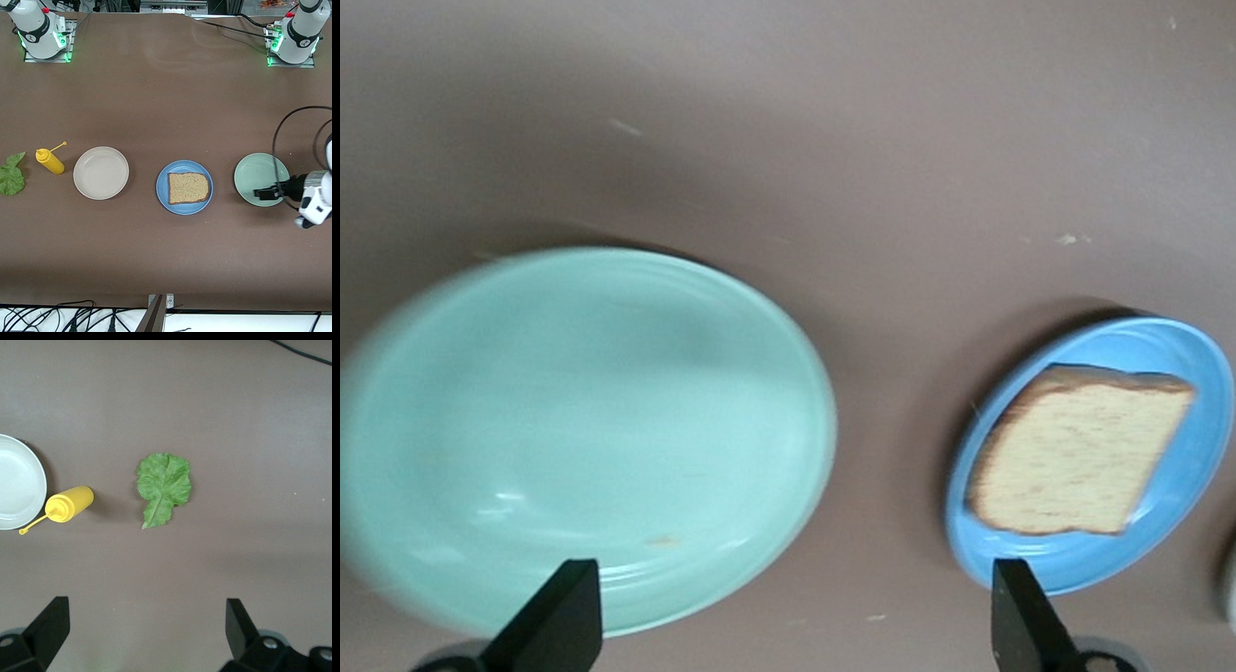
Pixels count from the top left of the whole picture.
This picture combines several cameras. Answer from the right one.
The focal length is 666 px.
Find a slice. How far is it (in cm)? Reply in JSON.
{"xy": [1079, 451], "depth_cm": 38.0}
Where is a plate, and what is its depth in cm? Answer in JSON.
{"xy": [1186, 366], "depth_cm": 40.2}
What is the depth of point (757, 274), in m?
0.30
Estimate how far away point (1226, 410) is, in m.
0.42
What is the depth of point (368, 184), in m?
0.23
